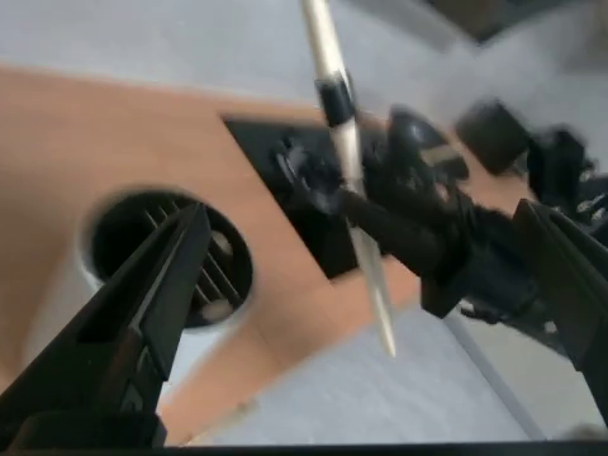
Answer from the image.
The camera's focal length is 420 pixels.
In this image, the depth of the holder near (119, 238) is roughly 31.0 centimetres.
In this image, the depth of the black cooktop near (285, 190) is roughly 83.1 centimetres.
In this image, the depth of the spot at pixel (310, 243) is roughly 77.8 centimetres.
In this image, the depth of the spot at pixel (48, 142) is roughly 56.3 centimetres.
In this image, the depth of the spot at pixel (348, 270) is roughly 79.5 centimetres.
